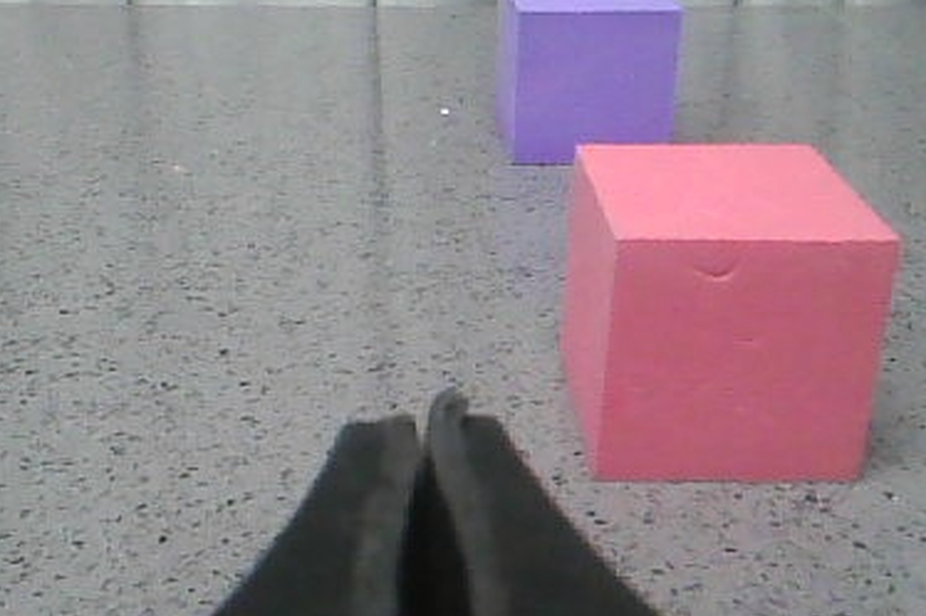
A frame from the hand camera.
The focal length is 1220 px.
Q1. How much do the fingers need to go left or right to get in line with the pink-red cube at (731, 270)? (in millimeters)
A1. right 68 mm

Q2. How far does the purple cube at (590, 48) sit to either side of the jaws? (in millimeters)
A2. right 68 mm

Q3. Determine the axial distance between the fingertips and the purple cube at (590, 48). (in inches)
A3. approx. 13.5 in

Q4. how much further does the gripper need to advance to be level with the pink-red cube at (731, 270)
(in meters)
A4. approx. 0.138 m

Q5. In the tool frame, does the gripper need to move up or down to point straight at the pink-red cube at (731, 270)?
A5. down

